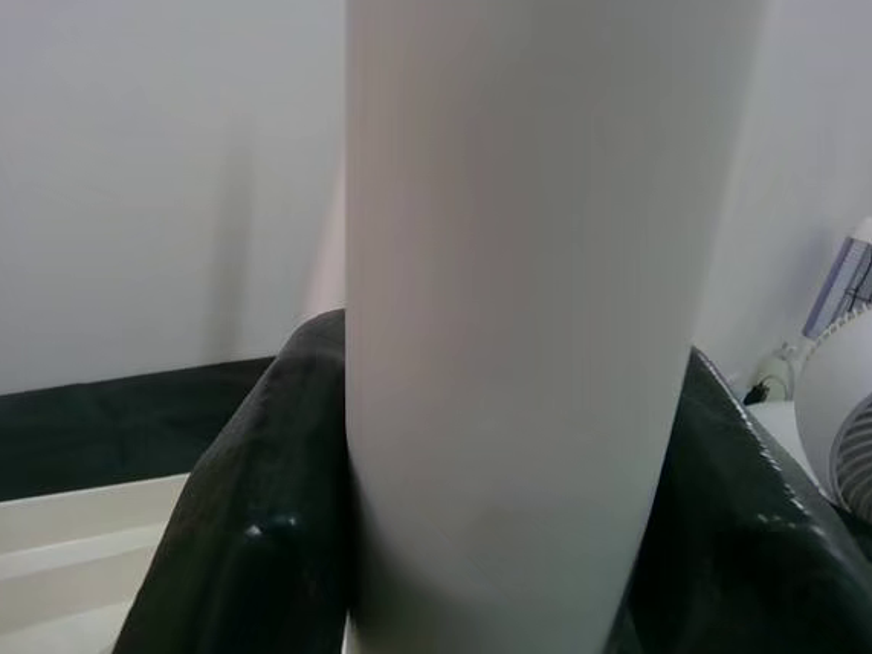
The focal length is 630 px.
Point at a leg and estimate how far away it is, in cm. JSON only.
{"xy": [536, 271], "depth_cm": 5.3}
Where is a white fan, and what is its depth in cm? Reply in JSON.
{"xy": [851, 408], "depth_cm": 57.1}
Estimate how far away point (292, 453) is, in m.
0.057
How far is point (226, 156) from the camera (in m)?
0.540
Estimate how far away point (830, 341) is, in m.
0.625
